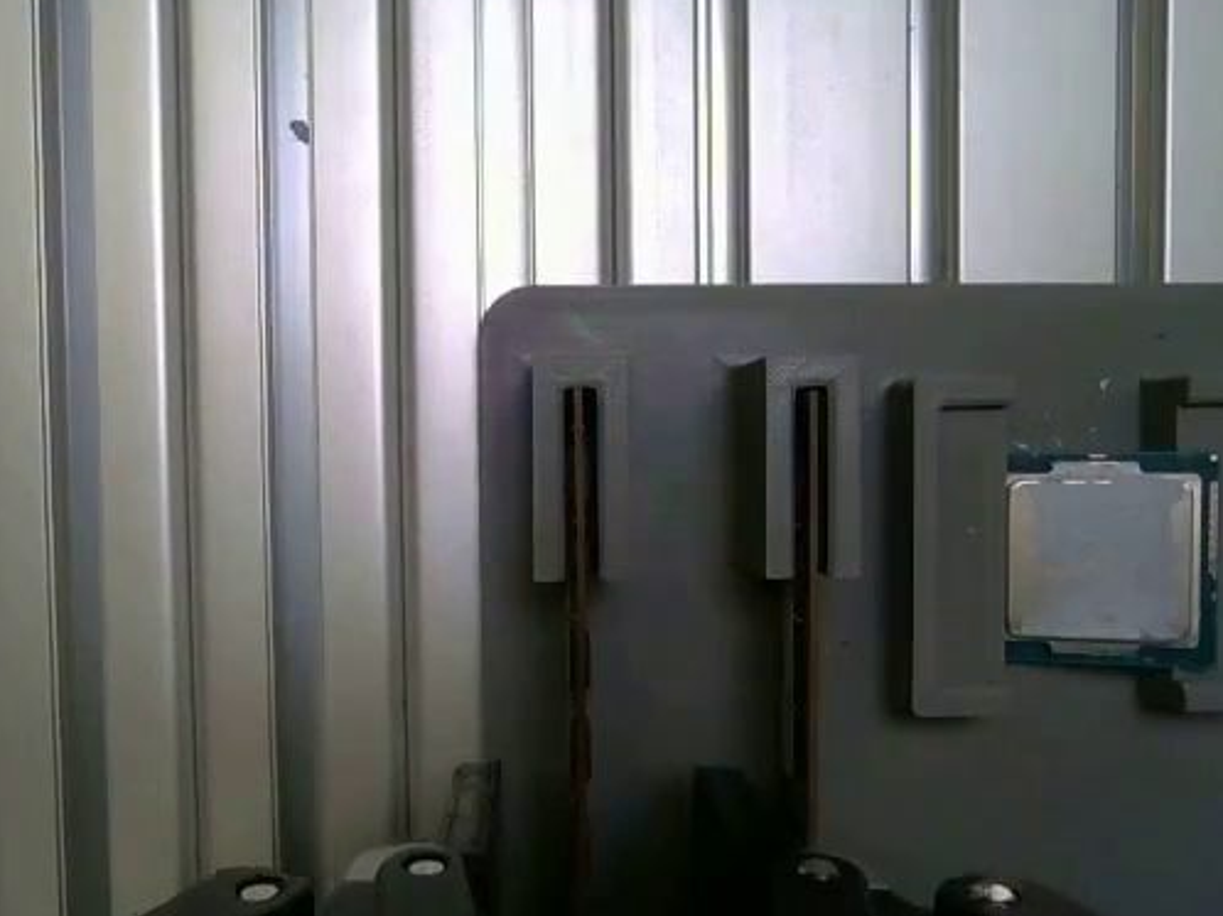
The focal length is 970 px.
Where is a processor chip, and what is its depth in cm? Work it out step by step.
Pixel: (1108, 561)
Edge pixels: (1112, 457), (1112, 664)
Size in the image = 664 − 457 = 207 px
Physical size ≈ 3.6 cm
Depth = focal length × physical size ÷ size in the image = 970 × 3.6 ÷ 207 = 16.9 cm
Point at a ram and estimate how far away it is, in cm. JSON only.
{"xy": [580, 607], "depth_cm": 16.2}
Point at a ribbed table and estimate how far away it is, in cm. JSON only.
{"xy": [116, 386], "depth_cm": 17.7}
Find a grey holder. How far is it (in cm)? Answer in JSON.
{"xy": [679, 634], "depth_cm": 17.3}
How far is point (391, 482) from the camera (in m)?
0.178
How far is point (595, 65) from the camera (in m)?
0.176
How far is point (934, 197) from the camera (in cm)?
17.8
